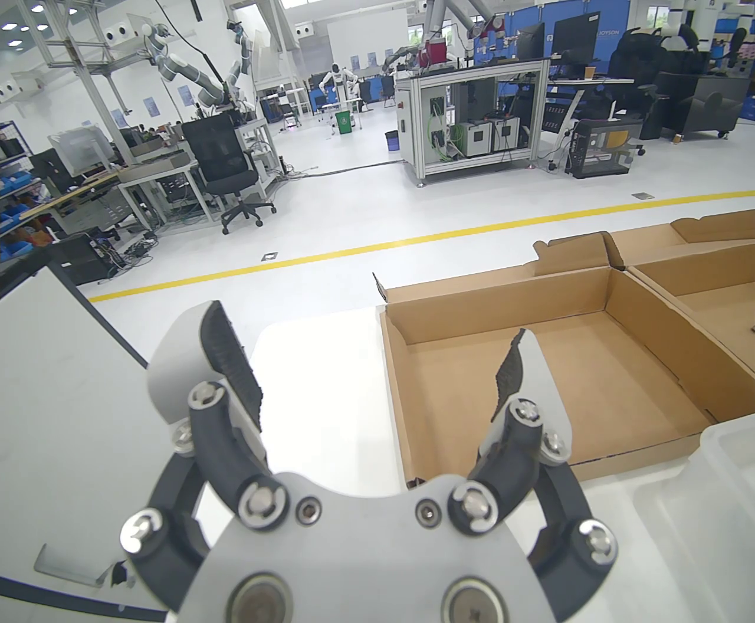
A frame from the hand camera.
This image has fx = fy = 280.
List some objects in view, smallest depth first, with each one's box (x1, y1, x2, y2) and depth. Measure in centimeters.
open cardboard box: [381, 233, 755, 481], 29.7 cm
black computer monitor: [552, 12, 600, 66], 214.0 cm
black computer tower: [566, 119, 643, 179], 237.1 cm
black computer monitor: [517, 22, 545, 60], 246.2 cm
black computer tower: [45, 233, 117, 286], 251.3 cm
black office chair: [182, 113, 277, 234], 272.8 cm
black computer monitor: [120, 127, 142, 148], 329.5 cm
blue trash bin: [385, 130, 400, 152], 399.4 cm
whiteboard: [327, 8, 409, 70], 488.9 cm
green trash bin: [335, 110, 352, 135], 545.7 cm
black office chair: [359, 80, 372, 112], 554.1 cm
black office chair: [381, 76, 396, 107], 557.9 cm

